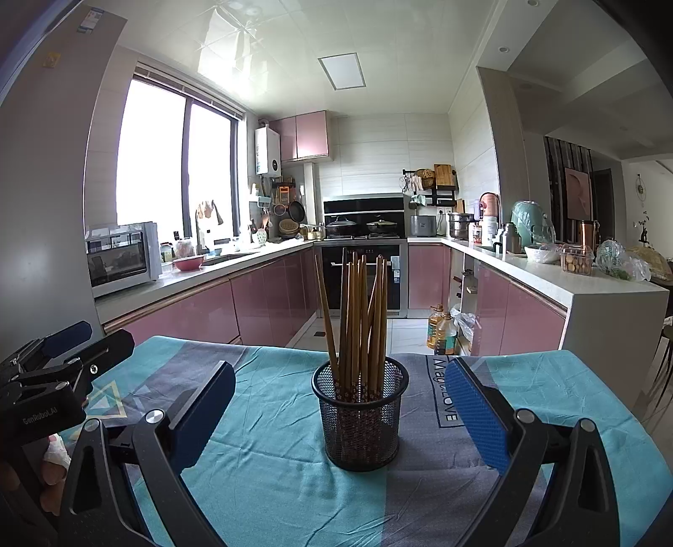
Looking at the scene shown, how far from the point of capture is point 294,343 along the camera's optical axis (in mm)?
1959

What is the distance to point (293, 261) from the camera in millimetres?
1976

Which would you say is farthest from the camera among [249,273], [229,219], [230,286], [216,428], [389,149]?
[389,149]

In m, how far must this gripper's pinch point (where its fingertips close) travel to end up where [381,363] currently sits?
0.121

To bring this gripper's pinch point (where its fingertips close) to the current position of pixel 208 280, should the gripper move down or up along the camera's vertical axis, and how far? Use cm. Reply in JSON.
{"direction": "up", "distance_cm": 8.2}

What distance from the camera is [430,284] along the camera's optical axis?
2231 millimetres

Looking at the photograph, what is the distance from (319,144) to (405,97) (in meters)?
1.006

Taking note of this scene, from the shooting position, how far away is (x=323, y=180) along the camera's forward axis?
8.737 feet

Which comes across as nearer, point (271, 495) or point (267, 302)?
point (271, 495)

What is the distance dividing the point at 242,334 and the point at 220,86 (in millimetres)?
1936

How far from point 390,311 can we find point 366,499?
226.3cm

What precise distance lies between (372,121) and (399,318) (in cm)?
211.3

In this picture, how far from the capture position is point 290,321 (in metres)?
1.894

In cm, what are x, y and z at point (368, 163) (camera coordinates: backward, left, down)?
(-251.0, -31.9, -136.5)

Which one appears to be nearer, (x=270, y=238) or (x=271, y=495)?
(x=271, y=495)

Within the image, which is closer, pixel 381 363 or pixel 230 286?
pixel 381 363

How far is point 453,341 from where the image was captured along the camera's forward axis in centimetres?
159.5

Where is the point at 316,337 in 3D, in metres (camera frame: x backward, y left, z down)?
(-2.107, 0.187, 0.382)

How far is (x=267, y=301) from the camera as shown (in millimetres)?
1525

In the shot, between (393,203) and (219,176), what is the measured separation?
1685mm

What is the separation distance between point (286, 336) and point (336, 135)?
86.05 inches

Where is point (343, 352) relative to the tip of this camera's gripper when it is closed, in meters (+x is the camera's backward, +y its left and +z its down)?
(-0.117, -0.003, 0.023)

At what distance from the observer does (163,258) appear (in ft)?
4.062

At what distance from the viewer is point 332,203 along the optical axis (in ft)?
8.604

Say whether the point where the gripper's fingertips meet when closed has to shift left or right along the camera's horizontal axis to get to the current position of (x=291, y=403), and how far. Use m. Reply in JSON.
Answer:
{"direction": "left", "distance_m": 0.061}

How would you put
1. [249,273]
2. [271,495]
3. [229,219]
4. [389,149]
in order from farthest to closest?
1. [389,149]
2. [229,219]
3. [249,273]
4. [271,495]

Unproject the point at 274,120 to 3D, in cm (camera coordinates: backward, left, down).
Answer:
(-231.3, 70.3, -186.6)
